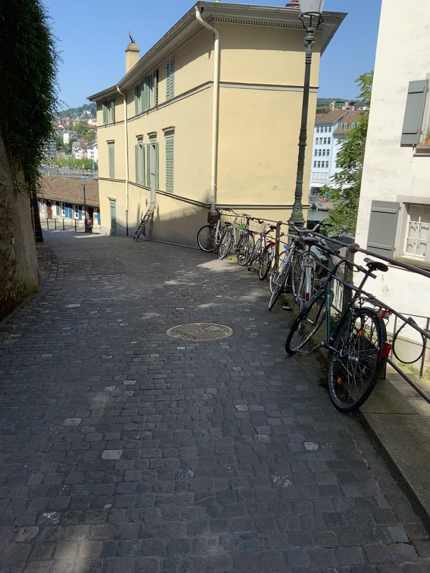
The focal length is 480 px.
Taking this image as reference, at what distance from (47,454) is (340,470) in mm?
1591

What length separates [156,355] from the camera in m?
4.25

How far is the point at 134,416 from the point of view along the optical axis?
3.09 m

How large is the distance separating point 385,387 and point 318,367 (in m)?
0.69

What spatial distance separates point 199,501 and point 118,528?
39 centimetres

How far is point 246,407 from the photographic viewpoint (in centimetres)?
322

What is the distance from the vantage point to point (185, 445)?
8.99 feet

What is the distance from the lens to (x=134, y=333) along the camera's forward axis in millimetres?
4930

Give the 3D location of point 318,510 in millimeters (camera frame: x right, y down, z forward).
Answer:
(462, 1020, 2162)

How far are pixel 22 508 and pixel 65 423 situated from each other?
0.82m

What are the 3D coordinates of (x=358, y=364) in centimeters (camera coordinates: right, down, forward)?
(92, 52, 311)

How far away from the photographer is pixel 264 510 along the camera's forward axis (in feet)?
7.12

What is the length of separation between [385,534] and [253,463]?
76 centimetres

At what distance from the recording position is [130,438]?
111 inches

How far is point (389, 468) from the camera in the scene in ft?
8.13

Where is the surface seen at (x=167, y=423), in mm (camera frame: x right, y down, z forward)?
(-301, 869, 3006)

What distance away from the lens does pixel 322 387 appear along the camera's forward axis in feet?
11.6
